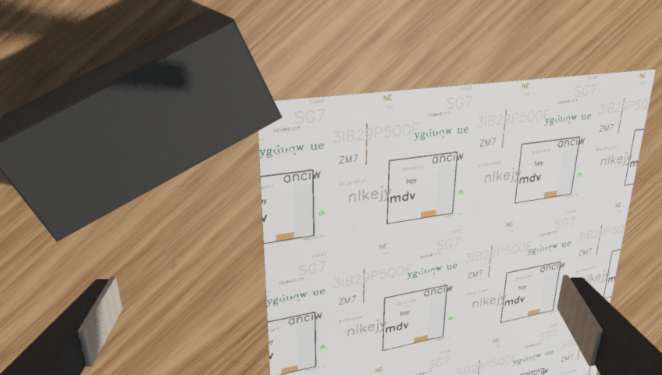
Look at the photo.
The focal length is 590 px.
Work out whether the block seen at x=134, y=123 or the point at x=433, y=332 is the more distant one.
point at x=433, y=332

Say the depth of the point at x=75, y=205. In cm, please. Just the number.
18.5

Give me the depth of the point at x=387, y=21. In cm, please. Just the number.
24.5

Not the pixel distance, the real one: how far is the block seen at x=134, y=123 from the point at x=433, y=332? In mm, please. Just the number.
199

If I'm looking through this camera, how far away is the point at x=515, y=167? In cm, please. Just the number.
29.5

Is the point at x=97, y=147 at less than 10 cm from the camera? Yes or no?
no

